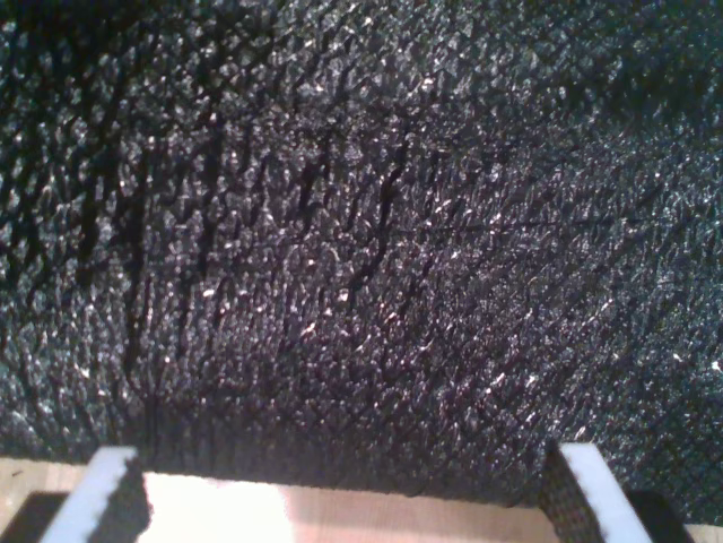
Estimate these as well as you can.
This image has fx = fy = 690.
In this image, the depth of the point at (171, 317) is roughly 9.7 inches.
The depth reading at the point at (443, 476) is 9.8 inches.
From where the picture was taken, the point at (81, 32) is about 10.7 inches away.
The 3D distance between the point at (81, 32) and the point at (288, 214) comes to 4.3 inches.
